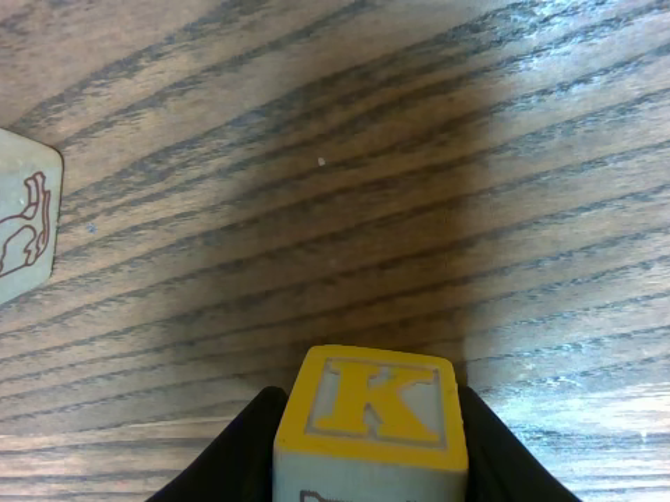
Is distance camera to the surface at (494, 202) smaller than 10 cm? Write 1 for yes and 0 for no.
1
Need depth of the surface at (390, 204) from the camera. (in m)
Approximately 0.08 m
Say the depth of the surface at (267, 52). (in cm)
Approximately 8 cm
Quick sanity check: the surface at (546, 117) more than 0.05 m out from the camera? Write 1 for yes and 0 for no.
1
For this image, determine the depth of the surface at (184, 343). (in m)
Approximately 0.10 m
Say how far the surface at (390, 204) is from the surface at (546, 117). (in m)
Approximately 0.03 m
